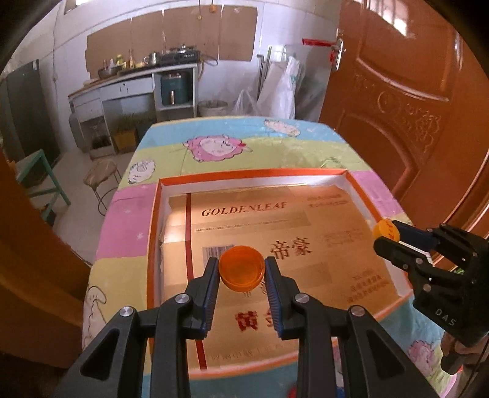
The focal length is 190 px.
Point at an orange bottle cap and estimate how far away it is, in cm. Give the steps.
Pixel: (241, 268)
Endpoints: (241, 245), (241, 292)
Apparent span = 292 - 245 = 47 px
Real span ≈ 3.0 cm
Distance = focal length * real span / apparent span = 190 * 3.0 / 47 = 12.1 cm
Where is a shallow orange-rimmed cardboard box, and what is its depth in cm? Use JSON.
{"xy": [154, 226], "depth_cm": 18.7}
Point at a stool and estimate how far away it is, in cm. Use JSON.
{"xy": [102, 174], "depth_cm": 85.1}
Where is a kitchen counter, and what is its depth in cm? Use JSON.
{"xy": [131, 80], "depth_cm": 96.5}
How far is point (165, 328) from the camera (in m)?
0.054
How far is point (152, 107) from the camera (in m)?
1.399
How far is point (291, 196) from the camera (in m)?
0.265
